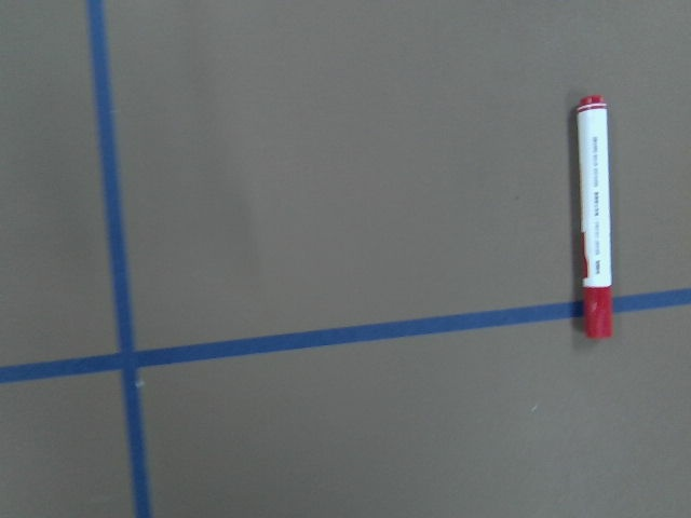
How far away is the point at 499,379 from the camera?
323 mm

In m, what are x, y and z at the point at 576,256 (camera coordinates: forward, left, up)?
(0.322, -0.148, 0.003)

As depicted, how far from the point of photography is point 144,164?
0.31 m

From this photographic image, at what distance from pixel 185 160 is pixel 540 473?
303mm

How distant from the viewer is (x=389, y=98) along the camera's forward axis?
1.032ft

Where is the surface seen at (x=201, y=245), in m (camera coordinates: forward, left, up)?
(0.314, 0.090, 0.010)

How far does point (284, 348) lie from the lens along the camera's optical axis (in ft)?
1.04

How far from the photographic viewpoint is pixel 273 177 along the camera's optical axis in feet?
1.03

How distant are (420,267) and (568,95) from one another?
0.14 meters

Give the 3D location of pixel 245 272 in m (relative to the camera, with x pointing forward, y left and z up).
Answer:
(0.315, 0.063, -0.007)

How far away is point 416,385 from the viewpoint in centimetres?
32.1

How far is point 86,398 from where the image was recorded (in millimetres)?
315

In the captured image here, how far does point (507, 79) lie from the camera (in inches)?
12.46

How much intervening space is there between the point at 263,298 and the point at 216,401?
0.237 feet

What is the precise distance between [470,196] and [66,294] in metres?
0.26

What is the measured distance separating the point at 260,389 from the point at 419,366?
0.10 m

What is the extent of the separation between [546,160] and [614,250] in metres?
0.07

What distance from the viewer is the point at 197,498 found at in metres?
0.32
